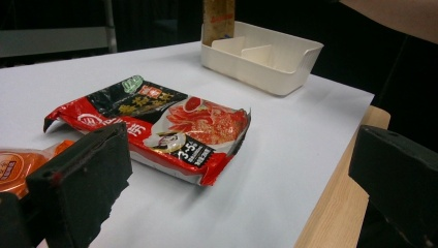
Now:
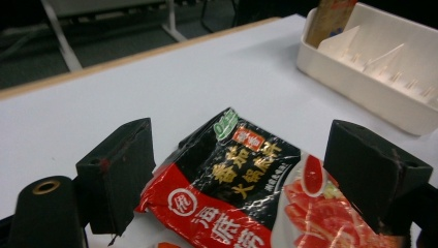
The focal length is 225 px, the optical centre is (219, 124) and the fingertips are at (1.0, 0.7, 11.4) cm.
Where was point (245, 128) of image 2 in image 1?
[148, 86]
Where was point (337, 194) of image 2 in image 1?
[205, 108]
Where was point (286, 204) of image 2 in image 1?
[168, 114]
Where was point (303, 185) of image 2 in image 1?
[184, 108]
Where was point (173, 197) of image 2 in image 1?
[83, 117]
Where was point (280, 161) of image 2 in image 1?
[171, 100]
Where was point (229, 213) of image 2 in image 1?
[124, 118]
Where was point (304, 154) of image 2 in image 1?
[189, 96]
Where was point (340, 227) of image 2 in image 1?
[201, 118]
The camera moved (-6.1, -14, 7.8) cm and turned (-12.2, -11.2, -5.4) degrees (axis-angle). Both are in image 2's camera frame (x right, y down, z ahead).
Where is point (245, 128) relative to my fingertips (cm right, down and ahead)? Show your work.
Match in image 1: (148, 86)
Lens distortion: small
Corrected for the turn = (148, 86) rotated by (12.2, 11.2, 5.4) degrees = (198, 32)
Parallax in y = 32 - 128 = -96 px
Pixels from centre = 32 - 124 = -92 px
Depth = (focal length · move down - pixels from centre · move ahead) / parallax = (225 · (-14) - (-92) · 7.8) / (-96) = (-3150 - (-717.6)) / (-96) = -2432.4 / (-96) = 25.3 cm
Right of the camera = (x - centre x) · depth / focal length = (245 - 219) · 25.3 / 225 = 2.9 cm
Down from the camera = (y - centre y) · depth / focal length = (128 - 124) · 25.3 / 225 = 0.4 cm
Offset = (right, down, depth) - fingertips = (2.9, 0.4, 25.3) - (1.0, 0.7, 11.4) = (1.9, -0.3, 13.9) cm
Would closing now pinch that exact spot? no
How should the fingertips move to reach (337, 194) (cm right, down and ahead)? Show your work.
Match in image 1: (205, 108)
Lens distortion: small
Corrected for the turn = (205, 108) rotated by (12.2, 11.2, 5.4) degrees = (254, 59)
Parallax in y = 59 - 194 = -135 px
Pixels from centre = 59 - 124 = -65 px
Depth = (focal length · move down - pixels from centre · move ahead) / parallax = (225 · (-14) - (-65) · 7.8) / (-135) = (-3150 - (-507)) / (-135) = -2643 / (-135) = 19.6 cm
Right of the camera ≈ 10.4 cm
Down from the camera ≈ 6.2 cm
Offset = (right, down, depth) - fingertips = (10.4, 6.2, 19.6) - (1.0, 0.7, 11.4) = (9.4, 5.5, 8.2) cm
Would closing now pinch that exact spot? no
